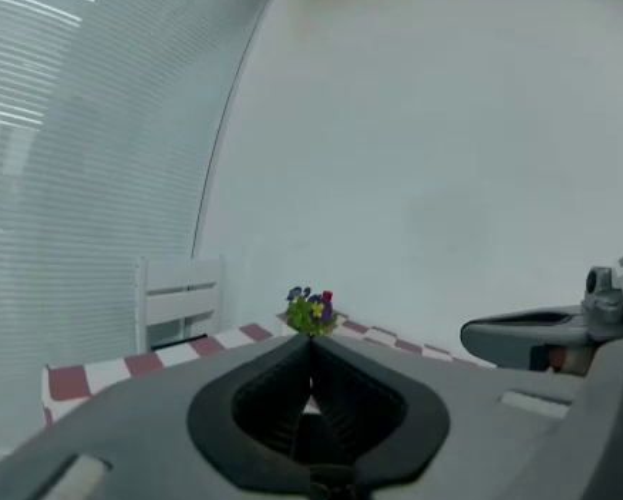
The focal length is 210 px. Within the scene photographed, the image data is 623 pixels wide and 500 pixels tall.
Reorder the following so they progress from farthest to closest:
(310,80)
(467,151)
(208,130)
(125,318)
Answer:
(310,80) > (208,130) > (125,318) > (467,151)

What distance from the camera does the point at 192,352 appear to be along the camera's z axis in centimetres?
38.5

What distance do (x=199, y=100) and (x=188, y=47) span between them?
20.8 cm

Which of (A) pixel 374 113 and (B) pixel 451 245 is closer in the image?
(B) pixel 451 245

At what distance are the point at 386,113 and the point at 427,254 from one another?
1.727ft

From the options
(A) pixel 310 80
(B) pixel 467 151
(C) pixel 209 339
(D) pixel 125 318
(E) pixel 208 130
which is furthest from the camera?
(A) pixel 310 80

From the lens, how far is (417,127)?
0.626m

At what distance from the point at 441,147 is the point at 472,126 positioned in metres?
0.133

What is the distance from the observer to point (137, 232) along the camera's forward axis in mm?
606

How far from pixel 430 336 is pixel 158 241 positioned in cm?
97.8

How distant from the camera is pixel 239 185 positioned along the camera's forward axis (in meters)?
0.896

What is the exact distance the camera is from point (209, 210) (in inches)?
31.90

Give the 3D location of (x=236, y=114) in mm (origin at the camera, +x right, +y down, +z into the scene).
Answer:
(-317, -568, 778)

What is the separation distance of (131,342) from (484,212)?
4.190 feet

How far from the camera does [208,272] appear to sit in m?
0.840

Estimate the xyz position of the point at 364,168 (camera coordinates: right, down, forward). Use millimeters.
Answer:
(192, -289, 722)

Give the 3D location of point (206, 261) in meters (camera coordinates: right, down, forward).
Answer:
(-0.423, 0.050, 0.822)

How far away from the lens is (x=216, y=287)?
0.900m

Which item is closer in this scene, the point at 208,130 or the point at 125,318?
the point at 125,318

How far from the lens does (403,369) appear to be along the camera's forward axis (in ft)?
0.242

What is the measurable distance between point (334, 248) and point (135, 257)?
0.707m

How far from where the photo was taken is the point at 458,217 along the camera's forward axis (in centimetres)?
57.8

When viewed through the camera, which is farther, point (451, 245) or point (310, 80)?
point (310, 80)
